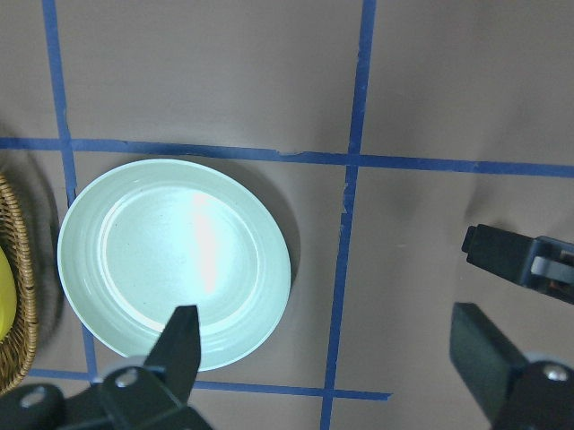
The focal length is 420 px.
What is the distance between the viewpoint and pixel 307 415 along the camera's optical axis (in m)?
0.428

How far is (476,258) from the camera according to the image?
0.292 meters

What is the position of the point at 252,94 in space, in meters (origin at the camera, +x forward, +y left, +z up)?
(0.329, 0.033, 0.094)

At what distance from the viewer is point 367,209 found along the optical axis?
35.6 centimetres

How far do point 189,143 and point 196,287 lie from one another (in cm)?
12.8

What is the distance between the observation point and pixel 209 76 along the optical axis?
12.82 inches

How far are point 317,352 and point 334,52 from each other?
27.0 cm

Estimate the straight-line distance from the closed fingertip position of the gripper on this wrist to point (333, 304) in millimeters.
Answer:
232

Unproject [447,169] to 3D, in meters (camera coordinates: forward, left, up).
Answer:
(0.343, -0.125, 0.036)

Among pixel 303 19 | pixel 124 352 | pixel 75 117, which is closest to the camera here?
pixel 303 19

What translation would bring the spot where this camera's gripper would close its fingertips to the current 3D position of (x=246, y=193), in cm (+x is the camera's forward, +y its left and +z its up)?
(17.1, 4.9, 5.4)

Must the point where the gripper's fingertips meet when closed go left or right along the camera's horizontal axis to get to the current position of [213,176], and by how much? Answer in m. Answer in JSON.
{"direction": "left", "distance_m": 0.075}

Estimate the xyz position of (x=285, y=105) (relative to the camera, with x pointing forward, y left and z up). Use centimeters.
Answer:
(33.0, 0.7, 8.6)

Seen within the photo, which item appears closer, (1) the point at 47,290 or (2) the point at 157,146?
(2) the point at 157,146

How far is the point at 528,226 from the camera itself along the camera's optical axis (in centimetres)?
35.6

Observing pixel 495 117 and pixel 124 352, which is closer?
pixel 495 117

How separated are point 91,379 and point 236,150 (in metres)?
0.283

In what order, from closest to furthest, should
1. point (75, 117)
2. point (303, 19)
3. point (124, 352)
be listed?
point (303, 19)
point (75, 117)
point (124, 352)

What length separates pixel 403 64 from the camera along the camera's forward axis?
318mm

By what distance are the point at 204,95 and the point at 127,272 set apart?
172mm

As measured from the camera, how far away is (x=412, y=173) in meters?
0.345

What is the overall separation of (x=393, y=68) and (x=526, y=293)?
233 millimetres

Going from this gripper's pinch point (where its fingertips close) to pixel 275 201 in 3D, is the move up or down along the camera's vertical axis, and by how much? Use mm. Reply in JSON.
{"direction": "up", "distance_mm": 50}

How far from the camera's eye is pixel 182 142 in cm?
34.3

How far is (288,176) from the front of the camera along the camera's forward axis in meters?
0.348

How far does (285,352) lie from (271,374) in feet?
0.097

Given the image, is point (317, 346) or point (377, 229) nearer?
point (377, 229)
